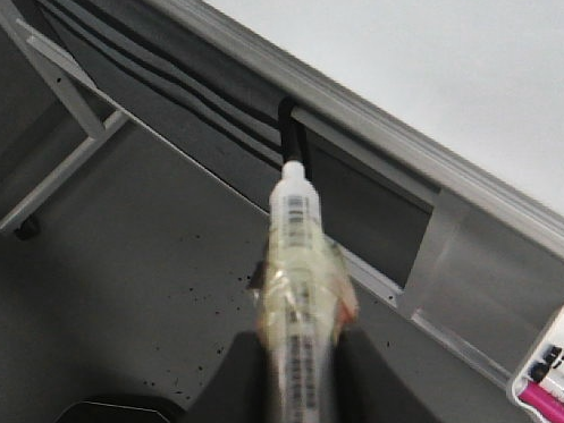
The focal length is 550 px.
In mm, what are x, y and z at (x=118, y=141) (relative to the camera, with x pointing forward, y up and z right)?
(1271, 158, -367)

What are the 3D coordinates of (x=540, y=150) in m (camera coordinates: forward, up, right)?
(0.257, 0.029, 0.121)

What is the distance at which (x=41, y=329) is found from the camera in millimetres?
1130

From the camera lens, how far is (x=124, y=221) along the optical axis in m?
1.210

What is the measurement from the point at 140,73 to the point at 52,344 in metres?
0.728

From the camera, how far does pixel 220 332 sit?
1.095 m

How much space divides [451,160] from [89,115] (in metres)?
1.001

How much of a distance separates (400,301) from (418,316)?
0.115 ft

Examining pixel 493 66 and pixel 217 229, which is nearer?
pixel 493 66

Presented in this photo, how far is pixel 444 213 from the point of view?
0.396 metres

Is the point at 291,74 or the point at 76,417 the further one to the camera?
the point at 76,417

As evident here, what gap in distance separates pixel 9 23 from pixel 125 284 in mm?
527

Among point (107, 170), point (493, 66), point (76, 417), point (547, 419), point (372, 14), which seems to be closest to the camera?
point (493, 66)

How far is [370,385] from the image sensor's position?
0.290ft

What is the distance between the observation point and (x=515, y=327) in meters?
0.491

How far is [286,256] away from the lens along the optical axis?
0.421ft

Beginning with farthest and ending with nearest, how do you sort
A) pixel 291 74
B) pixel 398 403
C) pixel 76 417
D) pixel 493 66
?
pixel 76 417 → pixel 291 74 → pixel 493 66 → pixel 398 403

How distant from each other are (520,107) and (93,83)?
0.676 metres

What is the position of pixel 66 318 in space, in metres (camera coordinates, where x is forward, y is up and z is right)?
(1.135, -0.214, -0.432)

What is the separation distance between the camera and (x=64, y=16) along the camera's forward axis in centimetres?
62.7

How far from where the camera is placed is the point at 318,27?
0.302 metres

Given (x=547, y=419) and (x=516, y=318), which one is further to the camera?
(x=516, y=318)

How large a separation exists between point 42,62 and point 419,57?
0.865 meters
